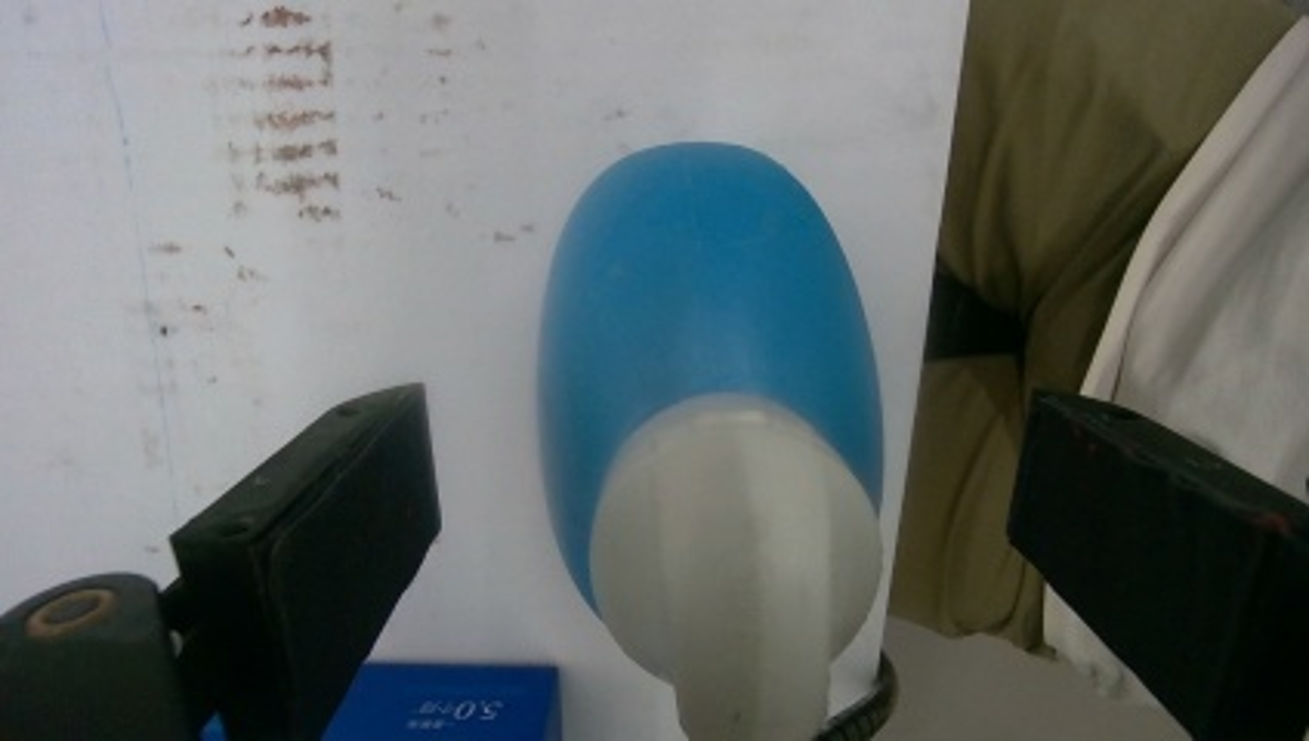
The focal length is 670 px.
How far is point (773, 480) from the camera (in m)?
0.072
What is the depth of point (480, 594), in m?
0.284
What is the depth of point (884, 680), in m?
0.307
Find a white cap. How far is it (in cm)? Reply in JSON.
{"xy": [739, 541], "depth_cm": 6.8}
